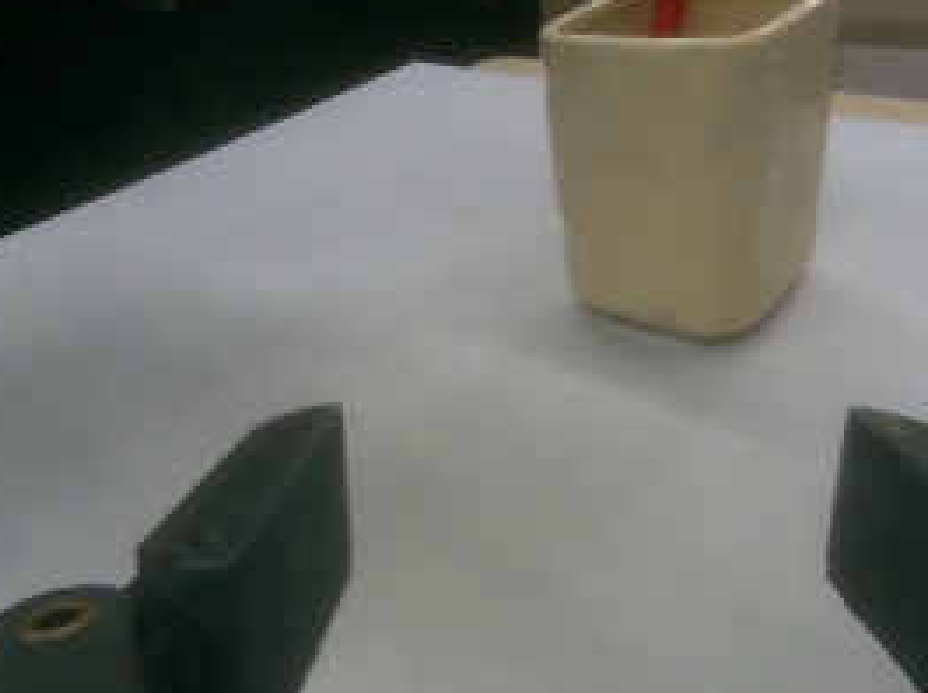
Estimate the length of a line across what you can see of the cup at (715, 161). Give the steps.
True span ≈ 9.6 cm
Opposite edges: (555, 161), (821, 161)
Span in pixels = 821 − 555 = 266 px
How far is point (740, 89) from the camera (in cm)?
22.7
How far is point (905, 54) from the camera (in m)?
1.392
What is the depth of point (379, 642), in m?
0.210
